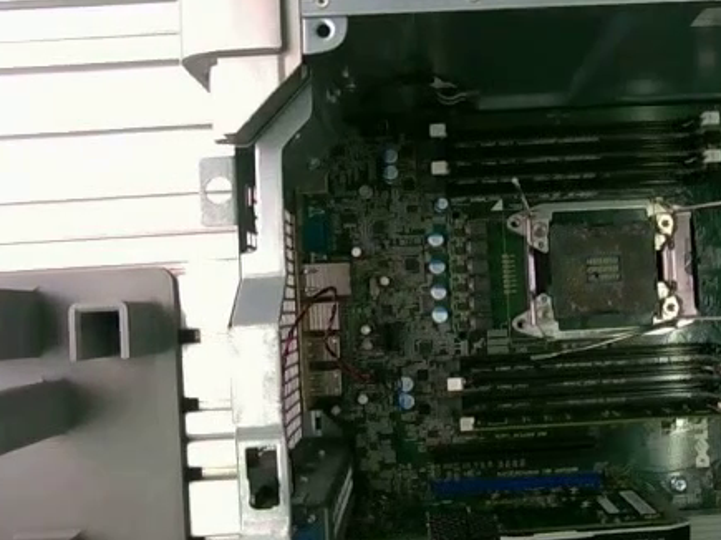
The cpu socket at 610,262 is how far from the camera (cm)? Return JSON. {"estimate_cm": 36.3}
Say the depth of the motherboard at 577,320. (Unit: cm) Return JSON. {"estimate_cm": 36.2}
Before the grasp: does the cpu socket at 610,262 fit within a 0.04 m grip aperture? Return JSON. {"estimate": false}
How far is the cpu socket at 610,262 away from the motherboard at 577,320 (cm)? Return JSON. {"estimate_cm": 3.7}
